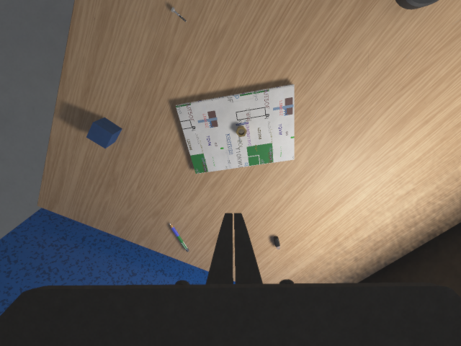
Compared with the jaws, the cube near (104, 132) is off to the left.
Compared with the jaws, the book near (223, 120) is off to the left.
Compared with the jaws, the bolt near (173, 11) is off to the left.
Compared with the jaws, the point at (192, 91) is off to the left.
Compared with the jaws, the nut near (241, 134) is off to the right.
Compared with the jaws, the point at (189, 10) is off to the left.
